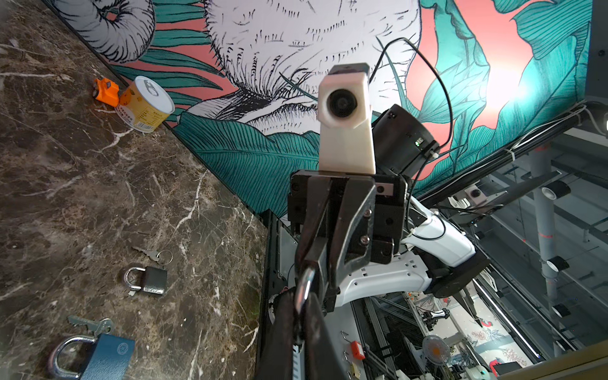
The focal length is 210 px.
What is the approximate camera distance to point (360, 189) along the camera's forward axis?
15.7cm

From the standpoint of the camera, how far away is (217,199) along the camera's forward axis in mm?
505

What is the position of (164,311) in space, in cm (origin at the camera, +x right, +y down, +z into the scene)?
(-17.7, 15.9, 28.3)

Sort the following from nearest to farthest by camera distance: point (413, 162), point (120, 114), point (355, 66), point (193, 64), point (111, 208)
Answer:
point (355, 66) → point (413, 162) → point (111, 208) → point (120, 114) → point (193, 64)

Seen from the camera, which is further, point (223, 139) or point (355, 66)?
point (223, 139)

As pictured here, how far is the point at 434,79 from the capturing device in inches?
21.54

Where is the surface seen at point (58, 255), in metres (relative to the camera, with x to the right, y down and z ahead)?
(-0.253, 0.071, 0.224)

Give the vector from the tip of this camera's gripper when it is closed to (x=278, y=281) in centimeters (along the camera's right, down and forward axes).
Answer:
(-4.6, 17.7, 43.6)

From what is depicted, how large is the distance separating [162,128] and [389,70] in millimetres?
550

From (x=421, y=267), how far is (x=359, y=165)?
1.058 feet

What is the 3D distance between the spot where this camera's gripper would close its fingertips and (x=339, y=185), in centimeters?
9.7

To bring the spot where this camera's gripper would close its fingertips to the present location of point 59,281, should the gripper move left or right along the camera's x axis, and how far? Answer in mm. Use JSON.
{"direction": "left", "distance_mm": 241}

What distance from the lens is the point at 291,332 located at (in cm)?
7.0

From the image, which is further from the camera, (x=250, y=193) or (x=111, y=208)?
(x=250, y=193)

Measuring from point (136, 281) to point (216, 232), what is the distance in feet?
0.580

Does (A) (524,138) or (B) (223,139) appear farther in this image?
(A) (524,138)

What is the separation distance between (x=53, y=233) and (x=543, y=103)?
1.064m

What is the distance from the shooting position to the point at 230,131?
0.583 meters

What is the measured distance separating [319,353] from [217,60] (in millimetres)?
579

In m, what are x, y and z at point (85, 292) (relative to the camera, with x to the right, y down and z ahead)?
(-0.227, 0.110, 0.228)

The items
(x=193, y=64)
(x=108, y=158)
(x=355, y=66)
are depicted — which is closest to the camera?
(x=355, y=66)

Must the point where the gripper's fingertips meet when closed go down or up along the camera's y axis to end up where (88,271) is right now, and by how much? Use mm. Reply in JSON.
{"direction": "down", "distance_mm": 42}

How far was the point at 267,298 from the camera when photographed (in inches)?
18.07

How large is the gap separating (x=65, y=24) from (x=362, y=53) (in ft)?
1.955

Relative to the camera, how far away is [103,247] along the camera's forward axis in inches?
10.32

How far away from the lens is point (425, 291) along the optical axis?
39.6 cm

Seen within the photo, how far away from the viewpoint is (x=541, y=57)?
21.24 inches
